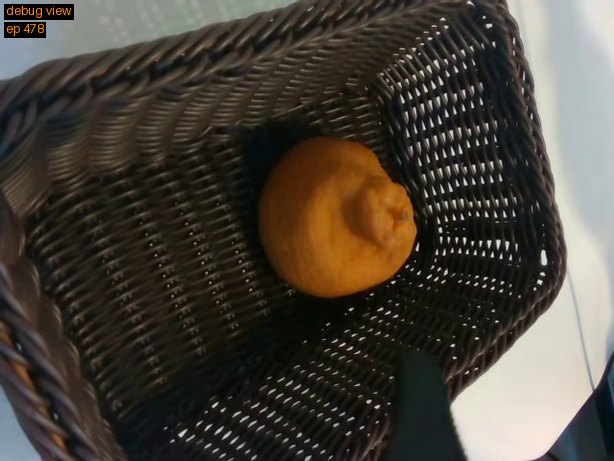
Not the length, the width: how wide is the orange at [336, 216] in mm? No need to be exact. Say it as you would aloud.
Fifty-seven millimetres

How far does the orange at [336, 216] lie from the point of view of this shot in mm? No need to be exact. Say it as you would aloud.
One hundred eighty-three millimetres

